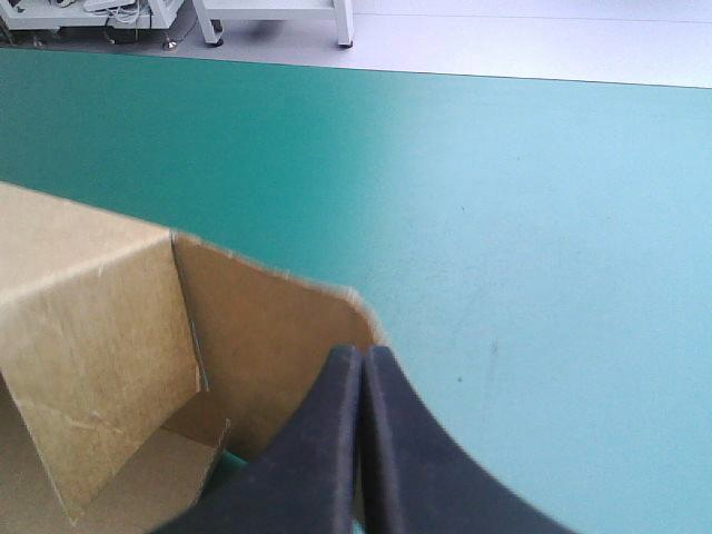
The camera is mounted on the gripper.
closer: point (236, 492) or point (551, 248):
point (236, 492)
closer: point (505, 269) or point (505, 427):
point (505, 427)
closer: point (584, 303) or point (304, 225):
point (584, 303)
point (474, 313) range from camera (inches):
17.2
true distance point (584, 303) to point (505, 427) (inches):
4.9
